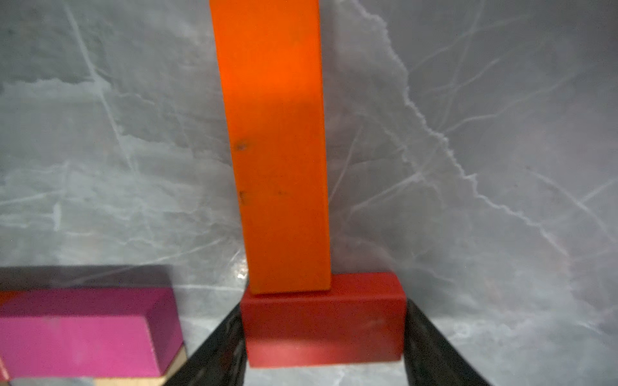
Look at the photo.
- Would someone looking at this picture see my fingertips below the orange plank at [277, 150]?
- yes
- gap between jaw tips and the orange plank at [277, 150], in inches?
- 2.7 inches
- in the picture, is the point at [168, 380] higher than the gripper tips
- no
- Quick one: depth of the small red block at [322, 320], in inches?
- 3.1 inches
